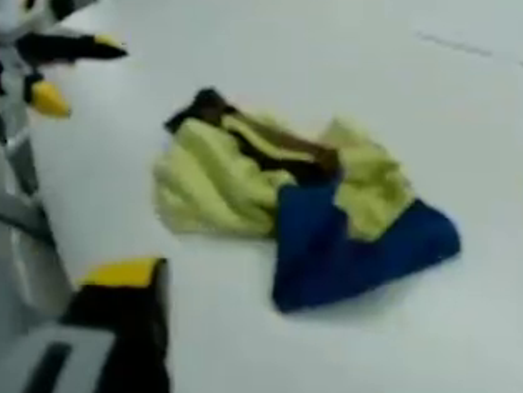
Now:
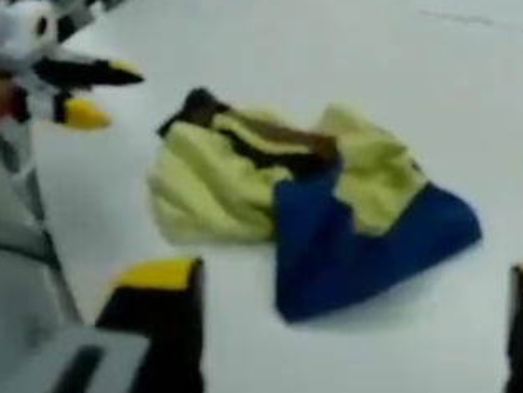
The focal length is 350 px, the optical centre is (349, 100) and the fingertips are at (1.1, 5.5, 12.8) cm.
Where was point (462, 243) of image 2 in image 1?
[442, 255]
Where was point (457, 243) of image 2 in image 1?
[438, 255]
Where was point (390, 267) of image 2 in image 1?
[379, 270]
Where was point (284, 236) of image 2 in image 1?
[284, 235]
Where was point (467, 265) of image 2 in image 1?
[446, 275]
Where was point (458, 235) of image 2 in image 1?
[440, 248]
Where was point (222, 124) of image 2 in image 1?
[231, 125]
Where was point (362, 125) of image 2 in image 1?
[361, 140]
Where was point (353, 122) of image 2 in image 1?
[354, 136]
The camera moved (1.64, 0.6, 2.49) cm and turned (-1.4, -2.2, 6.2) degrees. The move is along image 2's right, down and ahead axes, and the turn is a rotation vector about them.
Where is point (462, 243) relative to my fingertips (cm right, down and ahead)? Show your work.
Same point in image 1: (442, 255)
Lens distortion: too large to triangulate
Estimated depth ≈ 21.1 cm
Right of the camera ≈ 7.5 cm
Down from the camera ≈ 9.6 cm
Offset = (right, down, depth) - fingertips = (7.5, 9.6, 21.1) - (1.1, 5.5, 12.8) = (6.4, 4.1, 8.3) cm
If I closed now, would that point be between the fingertips? no
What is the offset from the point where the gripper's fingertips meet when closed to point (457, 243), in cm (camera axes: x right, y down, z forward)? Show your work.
Same point in image 1: (438, 255)
Lens distortion: too large to triangulate
Estimated depth ≈ 21.0 cm
Right of the camera ≈ 7.1 cm
Down from the camera ≈ 9.5 cm
Offset = (right, down, depth) - fingertips = (7.1, 9.5, 21.0) - (1.1, 5.5, 12.8) = (6.0, 4.0, 8.2) cm
If I closed now, would that point be between the fingertips? no
